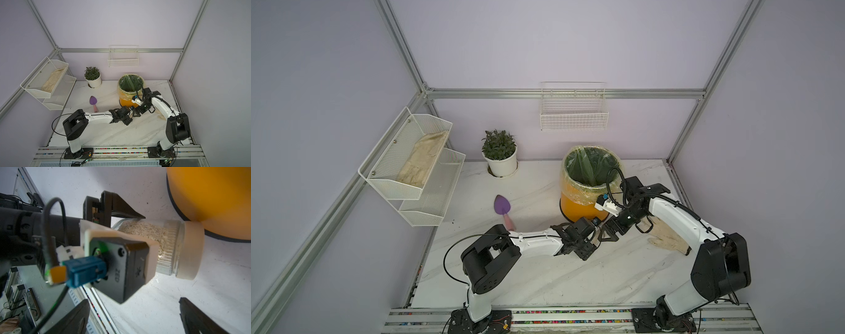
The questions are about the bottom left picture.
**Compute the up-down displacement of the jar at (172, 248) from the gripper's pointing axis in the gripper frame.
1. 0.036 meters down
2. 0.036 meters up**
2.

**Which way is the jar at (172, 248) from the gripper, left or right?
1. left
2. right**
2.

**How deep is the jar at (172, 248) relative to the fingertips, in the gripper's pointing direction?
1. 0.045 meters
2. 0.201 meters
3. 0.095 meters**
1.

